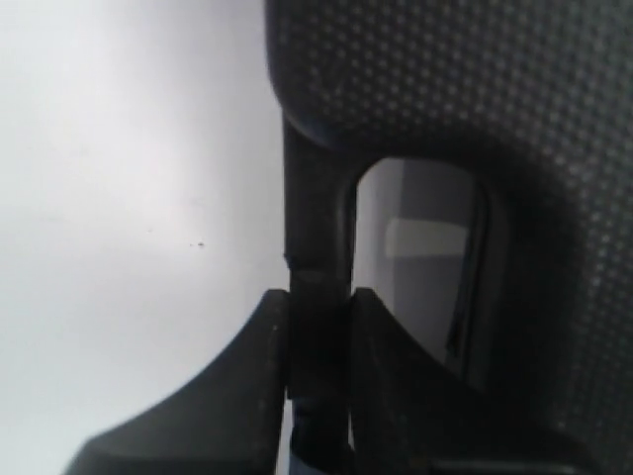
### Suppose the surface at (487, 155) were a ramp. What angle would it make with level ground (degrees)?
30

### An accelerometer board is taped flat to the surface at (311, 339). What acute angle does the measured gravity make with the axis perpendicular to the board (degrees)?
30

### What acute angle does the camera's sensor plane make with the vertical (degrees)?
62

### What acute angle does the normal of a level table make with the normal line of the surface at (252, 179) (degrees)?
0

